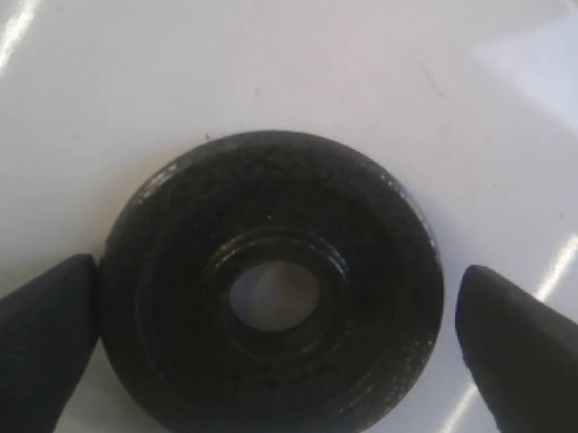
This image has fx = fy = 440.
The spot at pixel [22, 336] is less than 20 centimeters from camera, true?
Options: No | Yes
Yes

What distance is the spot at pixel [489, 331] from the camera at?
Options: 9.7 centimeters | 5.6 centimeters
9.7 centimeters

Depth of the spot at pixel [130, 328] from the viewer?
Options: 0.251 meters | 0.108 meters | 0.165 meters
0.108 meters

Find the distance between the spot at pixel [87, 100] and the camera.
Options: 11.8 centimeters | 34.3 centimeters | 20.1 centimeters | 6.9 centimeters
11.8 centimeters

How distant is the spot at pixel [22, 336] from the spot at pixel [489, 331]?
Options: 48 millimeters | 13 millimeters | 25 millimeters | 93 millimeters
93 millimeters

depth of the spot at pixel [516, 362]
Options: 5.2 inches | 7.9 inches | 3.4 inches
3.4 inches

